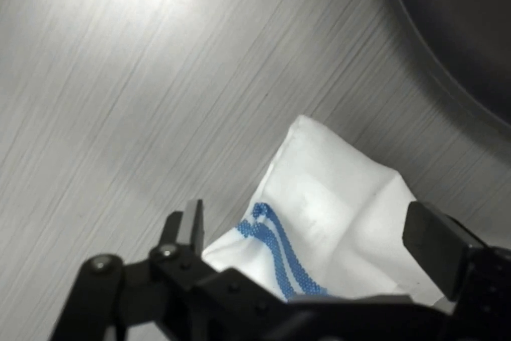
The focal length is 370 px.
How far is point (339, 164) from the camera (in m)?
0.226
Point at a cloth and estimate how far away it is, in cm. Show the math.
Position in the image: (314, 242)
Opposite edges: (256, 189), (436, 301)
Size in pixels = √((436 - 256)² + (301 - 189)²) = 212 px
True size ≈ 13.7 cm
Depth = focal length · true size / size in pixels = 370 · 13.7 / 212 = 23.9 cm
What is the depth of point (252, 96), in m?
0.224
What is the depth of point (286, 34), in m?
0.211
